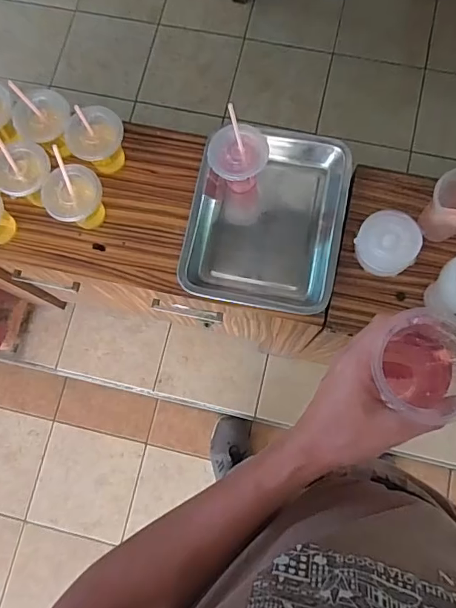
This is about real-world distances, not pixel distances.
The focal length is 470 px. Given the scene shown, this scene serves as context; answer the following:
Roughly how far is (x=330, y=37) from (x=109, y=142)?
3.537 feet

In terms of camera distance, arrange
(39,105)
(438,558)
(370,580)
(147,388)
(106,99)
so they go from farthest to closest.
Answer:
(106,99), (147,388), (39,105), (438,558), (370,580)

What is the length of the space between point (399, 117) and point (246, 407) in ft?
3.31

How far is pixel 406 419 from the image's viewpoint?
0.36 m

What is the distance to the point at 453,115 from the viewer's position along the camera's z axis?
1.43 m

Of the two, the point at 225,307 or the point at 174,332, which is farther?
the point at 174,332

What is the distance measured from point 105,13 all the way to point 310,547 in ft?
5.69

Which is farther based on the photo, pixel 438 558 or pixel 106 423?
pixel 106 423

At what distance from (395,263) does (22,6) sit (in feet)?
5.17

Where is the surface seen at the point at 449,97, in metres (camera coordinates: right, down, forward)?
(0.682, -0.636, 1.429)

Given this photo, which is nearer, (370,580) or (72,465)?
(370,580)

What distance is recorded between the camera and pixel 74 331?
136.9cm

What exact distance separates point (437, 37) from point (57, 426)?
1.69m

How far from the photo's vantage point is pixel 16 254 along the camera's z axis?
823mm

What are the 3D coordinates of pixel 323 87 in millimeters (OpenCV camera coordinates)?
(302, -683, 1468)

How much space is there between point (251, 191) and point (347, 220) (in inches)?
6.91

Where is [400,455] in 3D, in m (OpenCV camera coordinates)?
(0.504, 0.443, 1.357)

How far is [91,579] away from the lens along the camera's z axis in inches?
14.72

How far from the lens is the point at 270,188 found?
0.82 meters

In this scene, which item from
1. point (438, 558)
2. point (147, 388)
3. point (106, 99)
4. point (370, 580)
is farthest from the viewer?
point (106, 99)

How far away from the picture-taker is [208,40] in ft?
5.00

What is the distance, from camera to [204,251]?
0.78 meters

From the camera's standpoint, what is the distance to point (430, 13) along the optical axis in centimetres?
148.7
